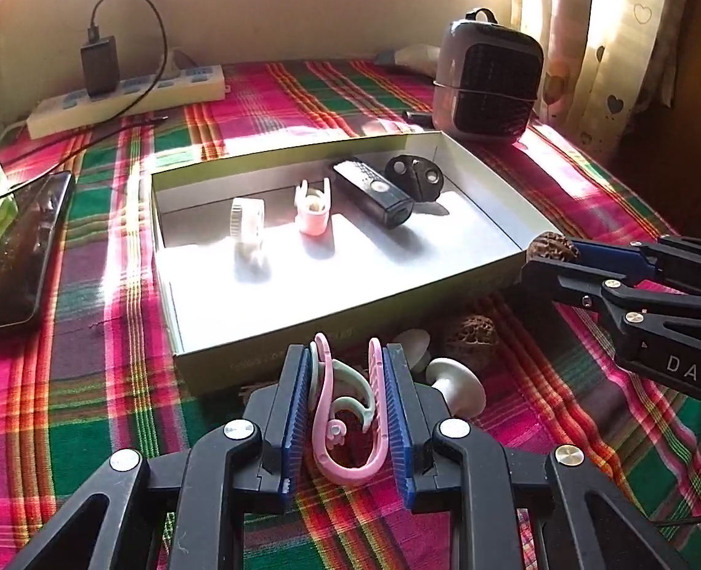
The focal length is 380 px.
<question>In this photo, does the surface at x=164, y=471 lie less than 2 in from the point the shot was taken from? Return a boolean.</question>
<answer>false</answer>
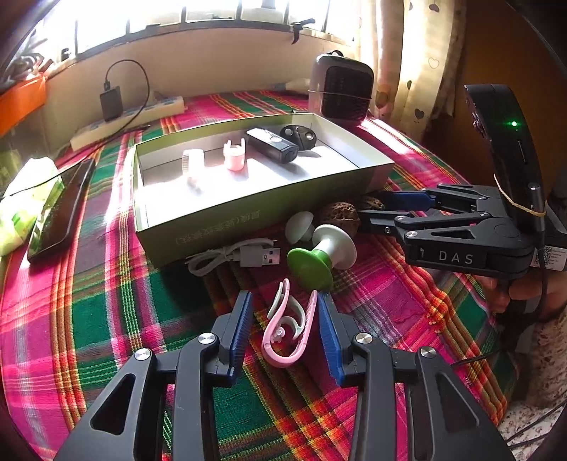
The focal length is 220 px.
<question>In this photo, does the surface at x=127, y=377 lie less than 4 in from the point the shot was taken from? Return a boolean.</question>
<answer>true</answer>
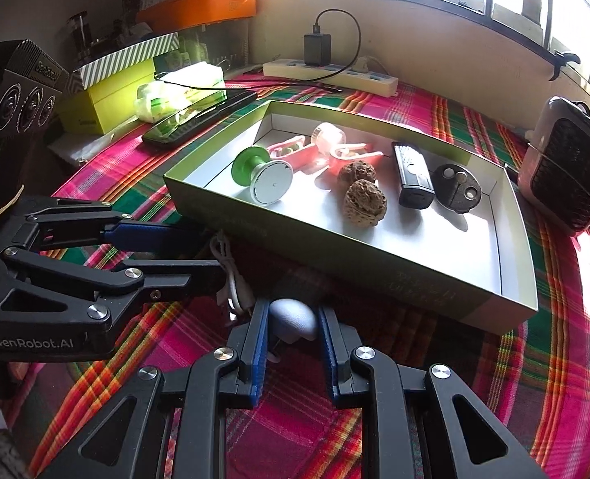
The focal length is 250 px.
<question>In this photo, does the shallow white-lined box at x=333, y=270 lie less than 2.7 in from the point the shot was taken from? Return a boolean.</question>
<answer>false</answer>
